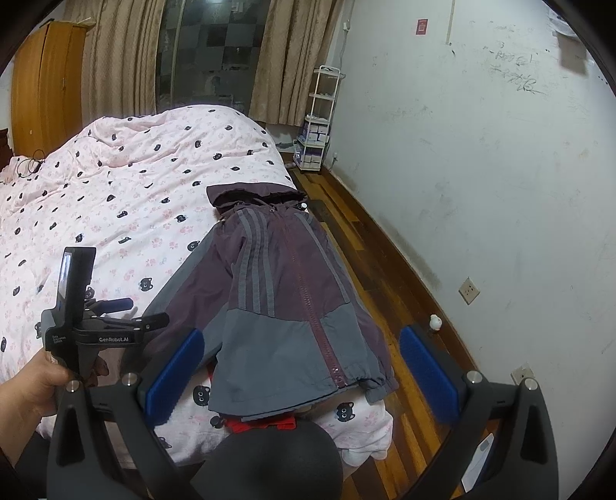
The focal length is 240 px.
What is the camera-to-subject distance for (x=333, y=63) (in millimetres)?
1572

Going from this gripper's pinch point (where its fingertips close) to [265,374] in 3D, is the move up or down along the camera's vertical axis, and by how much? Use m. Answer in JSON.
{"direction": "down", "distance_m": 0.094}

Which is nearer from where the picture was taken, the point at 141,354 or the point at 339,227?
the point at 141,354

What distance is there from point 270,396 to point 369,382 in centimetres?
13.8

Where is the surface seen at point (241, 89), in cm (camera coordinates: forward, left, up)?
(171.7, 55.6, 156.0)

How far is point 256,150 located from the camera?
2.808 feet

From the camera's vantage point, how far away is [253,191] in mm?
506

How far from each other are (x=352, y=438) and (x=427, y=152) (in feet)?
3.89

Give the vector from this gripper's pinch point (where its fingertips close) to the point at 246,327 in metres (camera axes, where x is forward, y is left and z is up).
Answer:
(0.141, 0.068, -0.047)

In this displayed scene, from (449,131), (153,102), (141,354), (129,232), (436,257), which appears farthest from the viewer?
(153,102)

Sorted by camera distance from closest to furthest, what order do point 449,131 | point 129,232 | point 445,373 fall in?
point 445,373 < point 129,232 < point 449,131

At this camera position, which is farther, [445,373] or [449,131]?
[449,131]

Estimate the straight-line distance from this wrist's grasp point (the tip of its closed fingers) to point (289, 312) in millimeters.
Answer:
172

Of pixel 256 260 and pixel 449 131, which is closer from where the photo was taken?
pixel 256 260

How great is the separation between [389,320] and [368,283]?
23.7 centimetres

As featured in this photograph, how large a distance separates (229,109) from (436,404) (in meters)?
1.15

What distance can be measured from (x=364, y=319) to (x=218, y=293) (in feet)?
0.72

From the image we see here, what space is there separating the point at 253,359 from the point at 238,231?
19.4 cm

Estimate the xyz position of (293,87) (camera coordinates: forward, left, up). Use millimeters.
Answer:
(1687, 72, 1512)

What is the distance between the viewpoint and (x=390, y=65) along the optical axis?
1018mm

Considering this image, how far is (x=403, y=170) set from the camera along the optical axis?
1153mm

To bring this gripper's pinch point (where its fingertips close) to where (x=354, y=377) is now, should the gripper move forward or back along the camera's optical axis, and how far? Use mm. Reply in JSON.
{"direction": "forward", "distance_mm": 107}

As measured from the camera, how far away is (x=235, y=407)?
222 mm

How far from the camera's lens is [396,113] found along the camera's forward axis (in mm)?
1099

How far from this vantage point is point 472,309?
0.80 m

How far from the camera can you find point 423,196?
1.04 metres

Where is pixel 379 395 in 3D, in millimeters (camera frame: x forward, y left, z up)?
(282, -111, -197)
